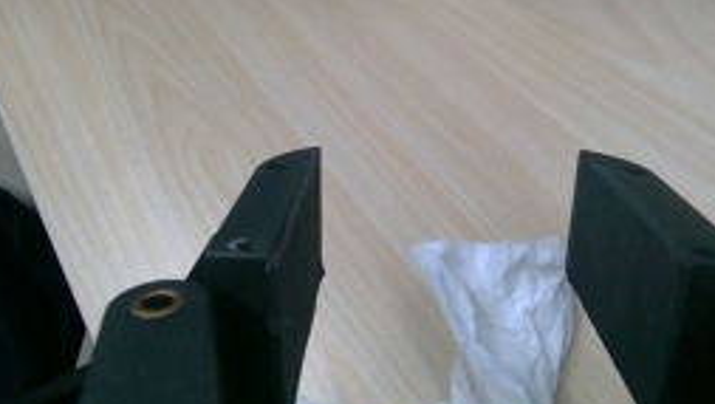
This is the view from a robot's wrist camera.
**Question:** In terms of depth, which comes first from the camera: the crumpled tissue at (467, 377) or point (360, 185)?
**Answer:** the crumpled tissue at (467, 377)

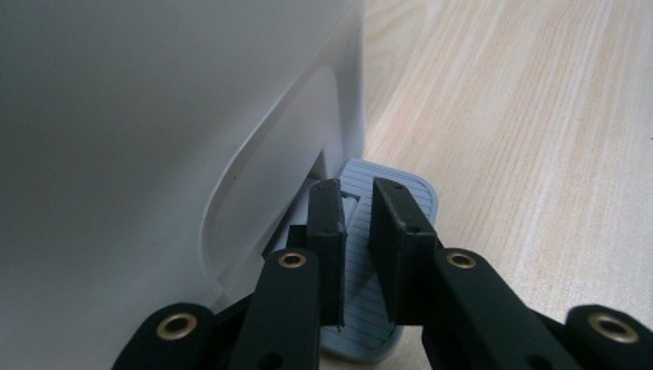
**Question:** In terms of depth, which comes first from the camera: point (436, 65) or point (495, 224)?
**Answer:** point (495, 224)

